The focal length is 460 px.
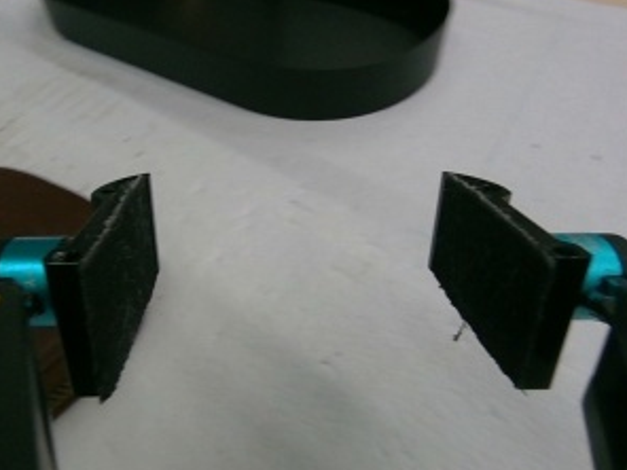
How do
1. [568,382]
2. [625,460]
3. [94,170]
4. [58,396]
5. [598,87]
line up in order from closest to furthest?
1. [625,460]
2. [58,396]
3. [568,382]
4. [94,170]
5. [598,87]

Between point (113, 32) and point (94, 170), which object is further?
point (113, 32)

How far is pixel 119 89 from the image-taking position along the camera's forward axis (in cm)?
25.8

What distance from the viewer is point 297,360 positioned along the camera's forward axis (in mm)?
156

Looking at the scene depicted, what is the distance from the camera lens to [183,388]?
5.84 inches

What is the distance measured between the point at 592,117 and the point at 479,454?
185mm

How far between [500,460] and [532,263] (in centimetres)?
8.3

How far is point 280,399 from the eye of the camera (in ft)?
0.48

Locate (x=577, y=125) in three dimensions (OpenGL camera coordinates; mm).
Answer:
(129, 54, -242)

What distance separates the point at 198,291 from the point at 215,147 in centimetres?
8.5

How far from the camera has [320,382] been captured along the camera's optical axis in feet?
0.50

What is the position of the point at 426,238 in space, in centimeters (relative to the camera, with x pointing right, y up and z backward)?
(4.5, -0.1, -19.2)

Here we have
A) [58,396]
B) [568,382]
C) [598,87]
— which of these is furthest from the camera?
[598,87]

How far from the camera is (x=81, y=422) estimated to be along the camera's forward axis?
0.14 meters

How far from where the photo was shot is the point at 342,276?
0.588 feet

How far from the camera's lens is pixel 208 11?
32.1 centimetres

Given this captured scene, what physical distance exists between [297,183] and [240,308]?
0.07 meters

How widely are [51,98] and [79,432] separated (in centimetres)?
20.0

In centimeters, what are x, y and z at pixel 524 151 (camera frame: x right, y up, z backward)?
(9.8, 4.0, -22.9)

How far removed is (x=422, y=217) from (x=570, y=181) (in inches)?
2.78

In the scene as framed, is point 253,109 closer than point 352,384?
No

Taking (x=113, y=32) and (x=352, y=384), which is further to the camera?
(x=113, y=32)

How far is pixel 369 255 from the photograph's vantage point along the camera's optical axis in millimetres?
186
